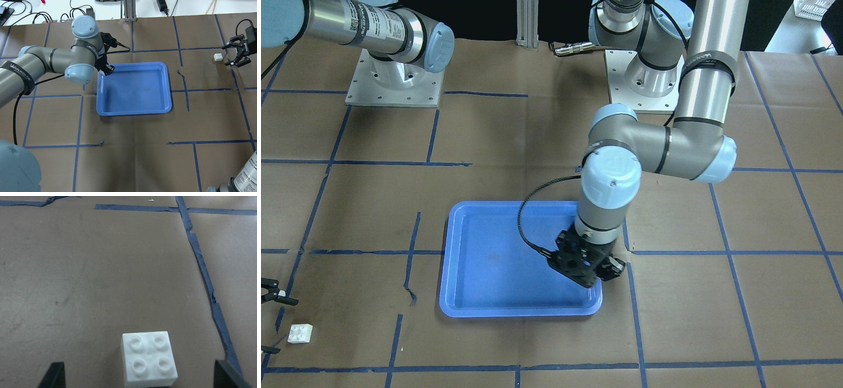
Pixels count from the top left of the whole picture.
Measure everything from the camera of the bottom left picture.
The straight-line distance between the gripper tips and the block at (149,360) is 0.012 m.
